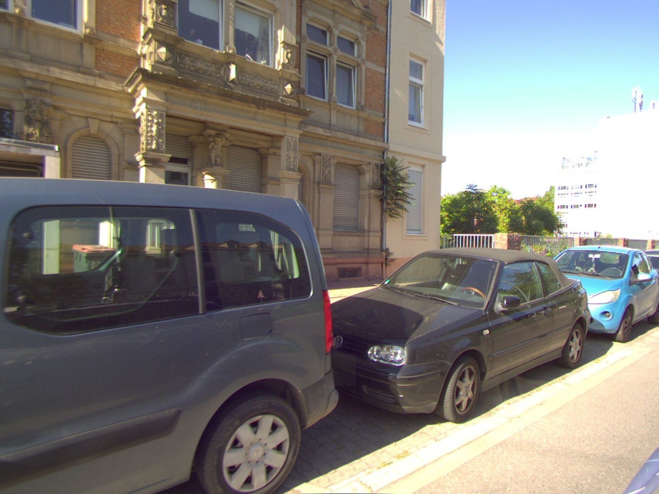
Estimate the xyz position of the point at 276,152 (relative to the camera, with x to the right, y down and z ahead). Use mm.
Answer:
(-1419, -2459, 11131)

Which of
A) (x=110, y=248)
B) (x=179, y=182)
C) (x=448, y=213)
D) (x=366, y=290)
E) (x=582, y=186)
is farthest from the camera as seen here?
(x=582, y=186)

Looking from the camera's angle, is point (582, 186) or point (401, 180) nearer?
point (401, 180)

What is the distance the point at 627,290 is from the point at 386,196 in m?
7.78

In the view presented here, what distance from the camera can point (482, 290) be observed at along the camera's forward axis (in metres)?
4.15

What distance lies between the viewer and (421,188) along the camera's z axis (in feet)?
48.2

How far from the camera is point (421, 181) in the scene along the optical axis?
48.0ft

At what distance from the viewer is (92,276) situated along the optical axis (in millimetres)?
1886

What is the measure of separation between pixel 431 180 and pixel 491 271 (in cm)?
1113

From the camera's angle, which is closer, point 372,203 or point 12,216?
point 12,216

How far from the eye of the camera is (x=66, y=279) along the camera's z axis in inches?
79.6

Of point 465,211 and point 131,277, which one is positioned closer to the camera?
point 131,277

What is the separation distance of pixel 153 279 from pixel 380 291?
9.54 feet

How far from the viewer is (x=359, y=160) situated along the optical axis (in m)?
12.9

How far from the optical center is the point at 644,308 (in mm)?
6946

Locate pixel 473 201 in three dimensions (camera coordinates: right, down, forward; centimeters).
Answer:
(1268, -380, 3540)

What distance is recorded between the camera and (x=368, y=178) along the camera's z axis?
43.1ft

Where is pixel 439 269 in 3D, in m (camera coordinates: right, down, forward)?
(1.20, 0.23, 4.41)

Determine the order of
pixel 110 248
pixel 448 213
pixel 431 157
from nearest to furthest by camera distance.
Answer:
1. pixel 110 248
2. pixel 431 157
3. pixel 448 213

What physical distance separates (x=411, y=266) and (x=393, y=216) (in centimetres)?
906

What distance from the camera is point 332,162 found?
12171 mm

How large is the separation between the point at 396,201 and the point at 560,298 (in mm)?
8881

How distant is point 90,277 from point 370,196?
1162cm
